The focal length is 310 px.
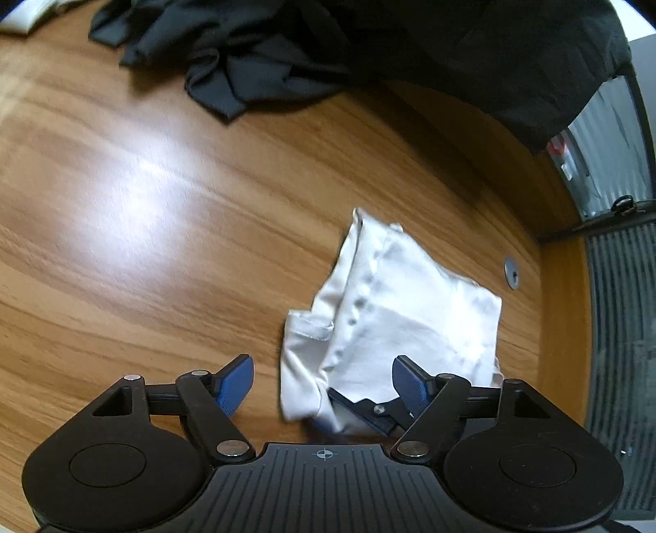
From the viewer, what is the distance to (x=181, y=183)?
20.3 centimetres

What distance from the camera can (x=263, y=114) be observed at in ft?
0.824

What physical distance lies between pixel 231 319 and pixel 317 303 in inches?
2.86

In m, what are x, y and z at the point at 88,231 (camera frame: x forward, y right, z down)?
(0.161, -0.164, -0.035)

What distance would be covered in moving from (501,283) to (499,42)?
36.4 centimetres

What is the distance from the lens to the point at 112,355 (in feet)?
0.527

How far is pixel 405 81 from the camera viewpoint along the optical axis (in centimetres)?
35.0

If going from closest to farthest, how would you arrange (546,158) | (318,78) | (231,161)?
(231,161)
(318,78)
(546,158)

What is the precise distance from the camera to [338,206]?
28.1 centimetres

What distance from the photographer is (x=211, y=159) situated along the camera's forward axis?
0.717 feet

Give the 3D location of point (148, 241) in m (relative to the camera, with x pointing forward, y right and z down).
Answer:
(0.185, -0.125, -0.028)

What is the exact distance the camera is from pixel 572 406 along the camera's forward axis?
40.2 cm

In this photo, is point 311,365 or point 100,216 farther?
point 311,365

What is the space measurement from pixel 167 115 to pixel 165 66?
0.205ft

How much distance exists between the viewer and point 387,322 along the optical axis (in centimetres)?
26.5

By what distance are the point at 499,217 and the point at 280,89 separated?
0.431 m

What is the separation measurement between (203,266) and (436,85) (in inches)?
13.18

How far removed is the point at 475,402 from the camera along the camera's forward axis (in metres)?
0.081

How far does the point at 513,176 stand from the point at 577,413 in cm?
45.1

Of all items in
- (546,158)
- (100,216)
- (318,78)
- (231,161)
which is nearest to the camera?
(100,216)

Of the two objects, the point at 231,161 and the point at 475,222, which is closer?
the point at 231,161

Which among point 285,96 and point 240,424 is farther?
point 285,96

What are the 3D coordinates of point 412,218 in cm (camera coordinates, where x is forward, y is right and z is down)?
(33.9, 9.5, -7.2)
